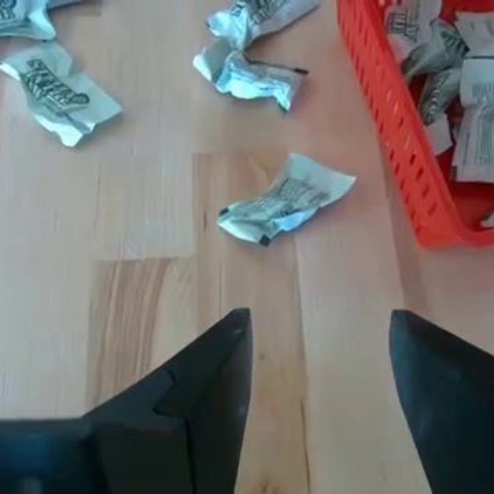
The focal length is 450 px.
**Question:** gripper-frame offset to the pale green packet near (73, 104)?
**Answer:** 10.6 centimeters to the left, then 4.9 centimeters up, then 11.5 centimeters forward

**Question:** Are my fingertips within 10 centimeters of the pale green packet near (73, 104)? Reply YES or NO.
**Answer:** NO

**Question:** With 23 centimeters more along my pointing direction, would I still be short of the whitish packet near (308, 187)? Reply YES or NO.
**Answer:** NO

